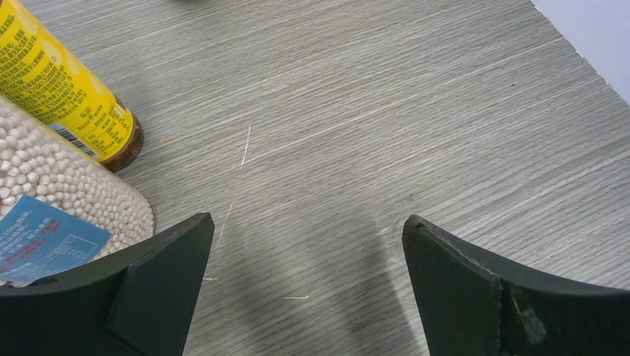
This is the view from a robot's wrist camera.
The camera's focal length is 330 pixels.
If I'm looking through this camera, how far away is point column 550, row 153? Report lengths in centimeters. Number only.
20.1
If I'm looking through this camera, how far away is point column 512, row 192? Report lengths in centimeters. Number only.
19.1
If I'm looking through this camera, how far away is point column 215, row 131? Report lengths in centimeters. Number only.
20.8
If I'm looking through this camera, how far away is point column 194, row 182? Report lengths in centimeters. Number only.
19.5
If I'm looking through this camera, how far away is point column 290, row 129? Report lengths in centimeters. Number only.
20.9
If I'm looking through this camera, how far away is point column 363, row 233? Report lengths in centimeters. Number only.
18.3
